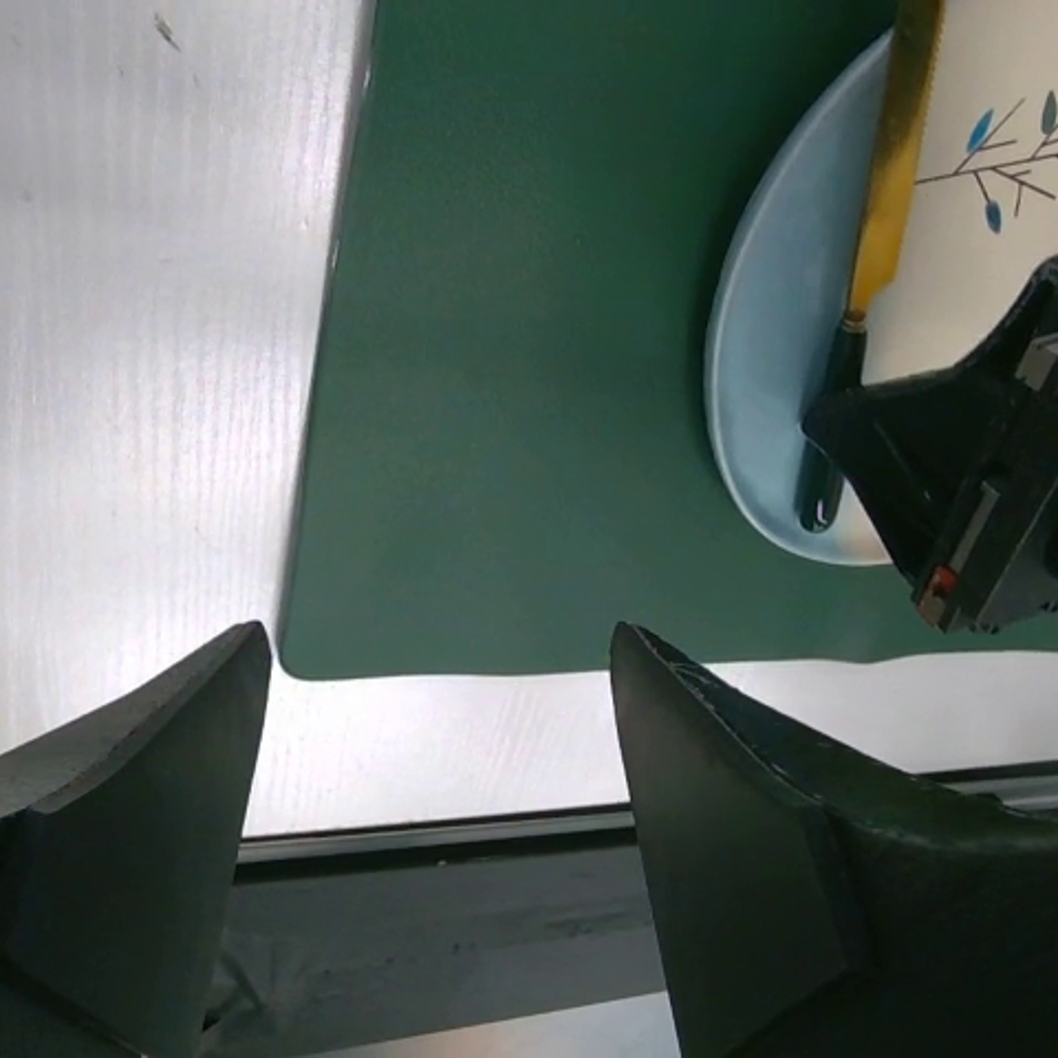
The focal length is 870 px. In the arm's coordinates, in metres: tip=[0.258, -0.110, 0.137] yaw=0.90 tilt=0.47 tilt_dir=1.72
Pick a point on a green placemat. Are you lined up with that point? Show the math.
Green placemat: at (516, 497)
Going straight down, the gripper lands at: (299, 391)
Error right in the image ~ 0.068 m
Error up in the image ~ -0.046 m
Image right, in the arm's axes = (cos(yaw), sin(yaw)) = (cos(0.90), sin(0.90)) = (0.622, 0.783)
Image up, in the arm's axes = (-sin(yaw), cos(yaw)) = (-0.783, 0.622)
Move = error right * image right + error up * image up = 0.068 * (0.622, 0.783) + (-0.046) * (-0.783, 0.622) = (0.078, 0.025) m
Target = tip + move = (0.258, -0.110) + (0.078, 0.025) = (0.336, -0.085) m
Length of the move = sqrt(0.078**2 + 0.025**2) = 0.082 m
Lined up (within 0.02 m)? 0.082 >= 0.02, so no
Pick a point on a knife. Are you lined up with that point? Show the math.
Knife: at (893, 137)
Going straight down, the gripper lands at: (299, 391)
Error right in the image ~ 0.177 m
Error up in the image ~ 0.062 m
Image right, in the arm's axes = (cos(yaw), sin(yaw)) = (cos(0.90), sin(0.90)) = (0.622, 0.783)
Image up, in the arm's axes = (-sin(yaw), cos(yaw)) = (-0.783, 0.622)
Move = error right * image right + error up * image up = 0.177 * (0.622, 0.783) + 0.062 * (-0.783, 0.622) = (0.062, 0.177) m
Target = tip + move = (0.258, -0.110) + (0.062, 0.177) = (0.320, 0.067) m
Length of the move = sqrt(0.062**2 + 0.177**2) = 0.188 m
Lined up (within 0.02 m)? 0.188 >= 0.02, so no
